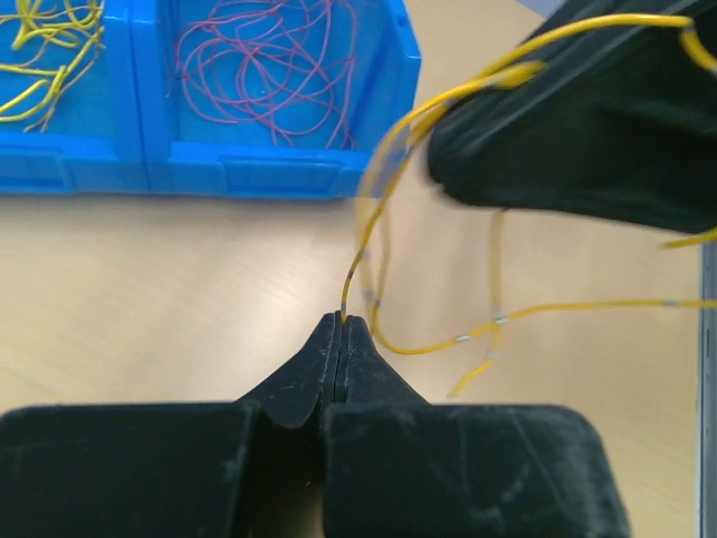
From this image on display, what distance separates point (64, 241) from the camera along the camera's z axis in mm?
258

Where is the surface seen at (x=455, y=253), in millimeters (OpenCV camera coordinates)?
(72, -16, 339)

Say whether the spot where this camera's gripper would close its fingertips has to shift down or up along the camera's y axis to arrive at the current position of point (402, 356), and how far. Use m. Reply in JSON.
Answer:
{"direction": "down", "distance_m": 0.038}

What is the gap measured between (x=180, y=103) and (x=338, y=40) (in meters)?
0.135

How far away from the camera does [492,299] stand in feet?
1.088

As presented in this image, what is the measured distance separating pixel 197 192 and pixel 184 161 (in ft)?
0.094

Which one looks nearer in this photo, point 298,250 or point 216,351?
point 216,351

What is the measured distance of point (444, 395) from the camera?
288 mm

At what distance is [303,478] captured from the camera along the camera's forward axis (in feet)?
0.179

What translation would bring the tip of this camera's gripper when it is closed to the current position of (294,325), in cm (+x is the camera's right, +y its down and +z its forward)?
(-3.7, 1.6, 12.9)

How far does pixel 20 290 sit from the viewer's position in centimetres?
24.0

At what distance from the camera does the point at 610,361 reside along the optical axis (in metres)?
0.339

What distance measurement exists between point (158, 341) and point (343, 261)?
0.419ft

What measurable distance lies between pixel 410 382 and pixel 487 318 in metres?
0.081

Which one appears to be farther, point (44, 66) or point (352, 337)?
point (44, 66)

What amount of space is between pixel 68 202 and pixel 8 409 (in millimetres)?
123

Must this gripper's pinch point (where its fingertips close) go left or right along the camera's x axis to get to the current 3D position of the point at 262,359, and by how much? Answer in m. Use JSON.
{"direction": "left", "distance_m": 0.054}

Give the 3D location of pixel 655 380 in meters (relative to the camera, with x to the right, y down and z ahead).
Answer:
(0.233, 0.083, 0.344)

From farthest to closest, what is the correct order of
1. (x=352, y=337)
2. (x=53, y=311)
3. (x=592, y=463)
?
(x=53, y=311), (x=352, y=337), (x=592, y=463)

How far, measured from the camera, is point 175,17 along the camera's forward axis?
0.335 meters

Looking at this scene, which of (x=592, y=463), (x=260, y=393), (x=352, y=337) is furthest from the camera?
(x=352, y=337)

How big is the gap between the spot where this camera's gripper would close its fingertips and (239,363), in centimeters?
13.3

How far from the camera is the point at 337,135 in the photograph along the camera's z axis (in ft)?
1.143

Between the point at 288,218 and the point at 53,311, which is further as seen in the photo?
the point at 288,218

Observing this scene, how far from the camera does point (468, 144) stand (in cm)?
8.0

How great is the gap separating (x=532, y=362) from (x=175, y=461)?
322 mm

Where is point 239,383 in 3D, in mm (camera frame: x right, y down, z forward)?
(-71, 63, 254)
